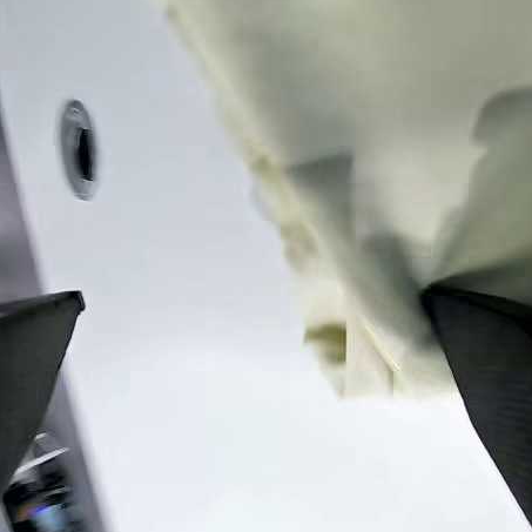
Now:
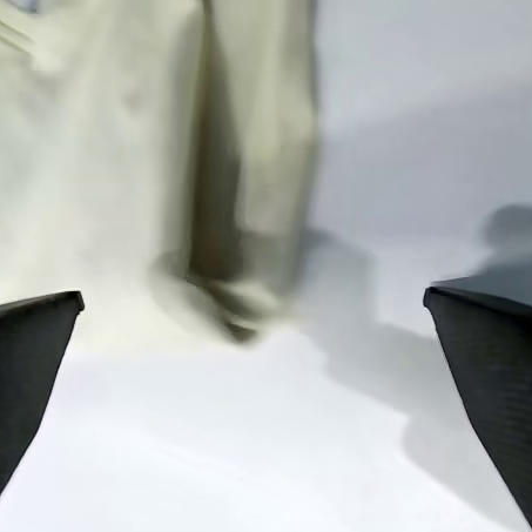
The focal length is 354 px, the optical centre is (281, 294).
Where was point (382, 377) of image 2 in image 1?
out of view
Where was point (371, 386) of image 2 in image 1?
out of view
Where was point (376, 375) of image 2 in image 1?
out of view
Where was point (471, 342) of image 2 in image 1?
on the gripper
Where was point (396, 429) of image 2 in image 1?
out of view
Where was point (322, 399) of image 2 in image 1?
out of view
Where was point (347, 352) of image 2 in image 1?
out of view
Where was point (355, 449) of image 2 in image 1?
out of view
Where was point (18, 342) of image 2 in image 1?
on the gripper
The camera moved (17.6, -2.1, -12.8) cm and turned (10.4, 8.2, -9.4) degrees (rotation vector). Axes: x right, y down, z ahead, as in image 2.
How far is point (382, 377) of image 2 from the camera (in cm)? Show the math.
In image 1: out of view, so can't triangulate
Depth: about 11.4 cm
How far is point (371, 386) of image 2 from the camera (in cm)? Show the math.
In image 1: out of view, so can't triangulate
Depth: about 11.6 cm
